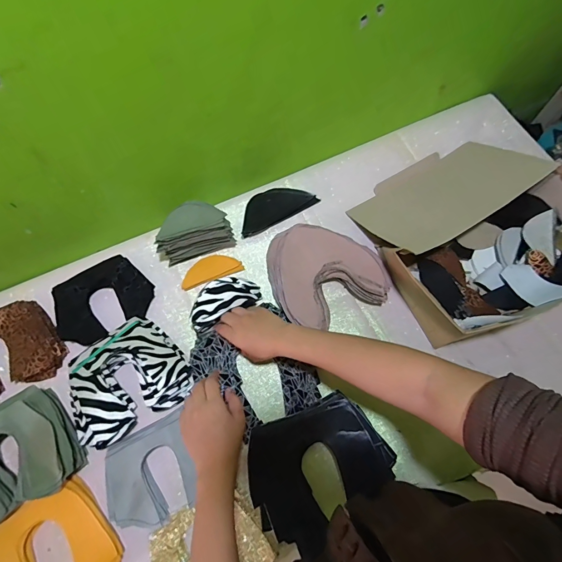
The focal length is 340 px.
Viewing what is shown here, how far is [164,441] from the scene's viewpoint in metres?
0.501

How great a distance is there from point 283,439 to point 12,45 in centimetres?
55.2

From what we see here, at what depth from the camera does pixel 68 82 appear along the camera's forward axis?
15.28 inches

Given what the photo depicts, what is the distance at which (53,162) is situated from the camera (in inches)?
18.03

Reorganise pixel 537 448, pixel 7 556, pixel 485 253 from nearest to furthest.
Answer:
pixel 537 448
pixel 7 556
pixel 485 253

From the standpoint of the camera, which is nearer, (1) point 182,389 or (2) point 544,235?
(1) point 182,389

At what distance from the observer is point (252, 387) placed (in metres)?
0.560

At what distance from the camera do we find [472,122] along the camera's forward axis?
733mm

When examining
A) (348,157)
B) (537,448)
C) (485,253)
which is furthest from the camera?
(348,157)

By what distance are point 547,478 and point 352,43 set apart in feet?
1.816

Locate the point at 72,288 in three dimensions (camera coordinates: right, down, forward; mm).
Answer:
(-353, 13, 584)

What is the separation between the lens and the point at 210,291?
21.54 inches

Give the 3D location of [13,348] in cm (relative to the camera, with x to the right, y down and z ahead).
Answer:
(-43.4, 11.0, 56.0)

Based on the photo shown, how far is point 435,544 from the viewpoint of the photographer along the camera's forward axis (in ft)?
0.784

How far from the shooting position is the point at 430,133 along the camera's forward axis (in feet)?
2.368

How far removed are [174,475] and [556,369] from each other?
0.634m

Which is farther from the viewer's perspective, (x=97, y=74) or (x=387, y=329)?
(x=387, y=329)

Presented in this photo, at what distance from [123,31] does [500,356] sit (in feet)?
2.278

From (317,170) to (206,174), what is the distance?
0.232 meters

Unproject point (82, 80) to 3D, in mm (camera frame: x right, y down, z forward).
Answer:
(-225, -228, 392)

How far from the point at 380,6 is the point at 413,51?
5.17 inches

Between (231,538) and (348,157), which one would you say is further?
(348,157)

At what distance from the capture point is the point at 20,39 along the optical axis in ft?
1.101
